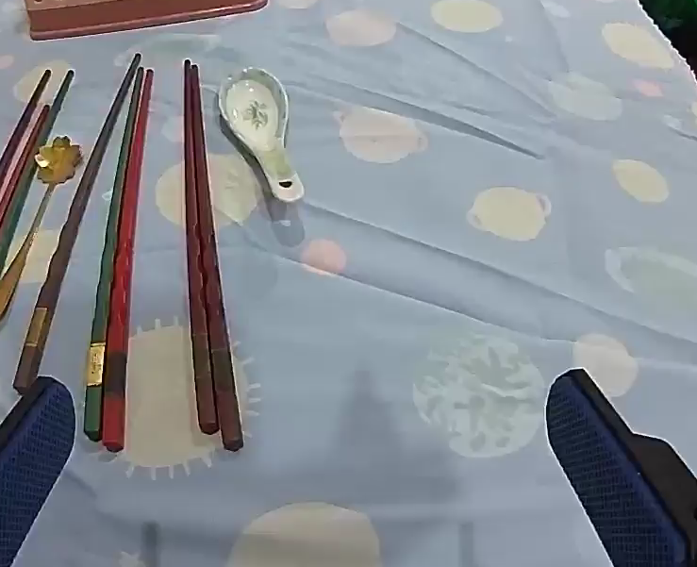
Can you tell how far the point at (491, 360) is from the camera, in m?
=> 0.226 m from the camera.
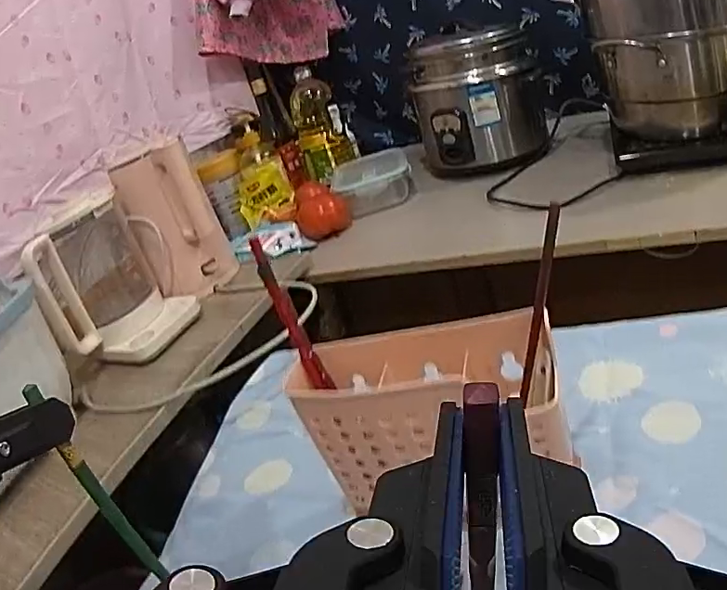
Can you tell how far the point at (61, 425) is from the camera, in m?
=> 0.205 m from the camera.
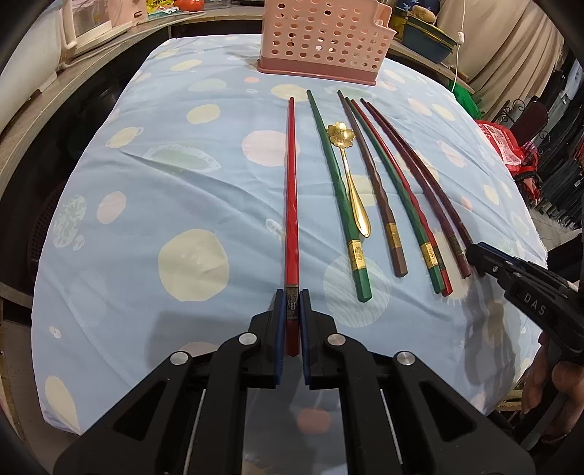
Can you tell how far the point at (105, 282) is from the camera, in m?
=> 0.107 m from the camera.
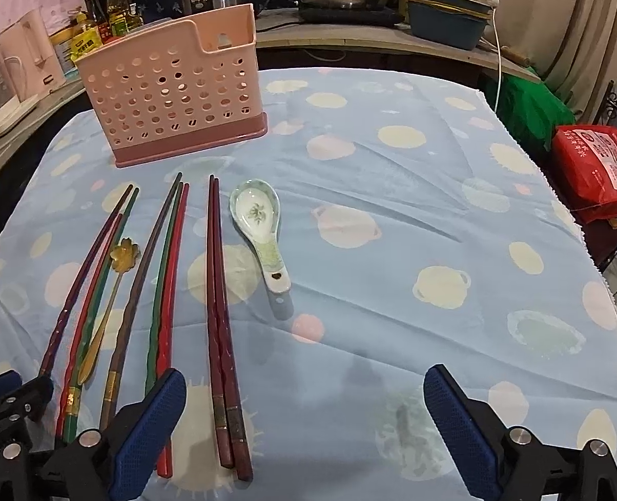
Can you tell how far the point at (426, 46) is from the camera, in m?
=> 0.565 m from the camera.
